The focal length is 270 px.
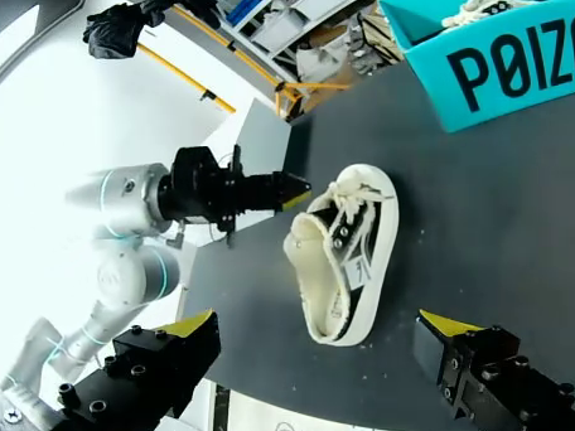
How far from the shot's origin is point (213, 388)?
1532 millimetres

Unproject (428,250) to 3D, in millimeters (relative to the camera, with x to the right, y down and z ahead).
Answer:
(172, 42, 293)

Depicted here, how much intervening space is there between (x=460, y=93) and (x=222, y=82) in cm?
212.9

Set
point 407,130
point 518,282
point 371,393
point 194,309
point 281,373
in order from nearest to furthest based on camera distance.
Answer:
point 518,282 → point 371,393 → point 281,373 → point 407,130 → point 194,309

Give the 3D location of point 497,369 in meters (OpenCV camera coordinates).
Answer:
(0.053, 0.040, 0.044)

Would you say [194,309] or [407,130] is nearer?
[407,130]

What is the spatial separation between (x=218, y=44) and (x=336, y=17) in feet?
3.523

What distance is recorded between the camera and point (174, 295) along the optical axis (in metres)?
1.237

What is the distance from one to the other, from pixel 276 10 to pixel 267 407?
9.163 ft

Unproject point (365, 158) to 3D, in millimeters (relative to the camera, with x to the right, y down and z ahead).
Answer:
(136, -103, 450)

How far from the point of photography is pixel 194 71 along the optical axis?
185.3 centimetres

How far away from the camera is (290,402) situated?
333 mm

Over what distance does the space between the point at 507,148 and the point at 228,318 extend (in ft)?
1.960

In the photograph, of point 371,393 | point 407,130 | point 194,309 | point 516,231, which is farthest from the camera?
point 194,309

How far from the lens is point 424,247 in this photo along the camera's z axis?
11.74 inches

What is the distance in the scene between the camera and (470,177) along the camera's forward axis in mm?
284

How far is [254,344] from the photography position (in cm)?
44.9

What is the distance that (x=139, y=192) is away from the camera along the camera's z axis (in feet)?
0.956

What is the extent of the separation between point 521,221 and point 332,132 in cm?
43.0

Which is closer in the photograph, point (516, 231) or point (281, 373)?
point (516, 231)

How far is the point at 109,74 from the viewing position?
1.425 m

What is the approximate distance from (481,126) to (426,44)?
15.5cm

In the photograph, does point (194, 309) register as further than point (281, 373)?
Yes
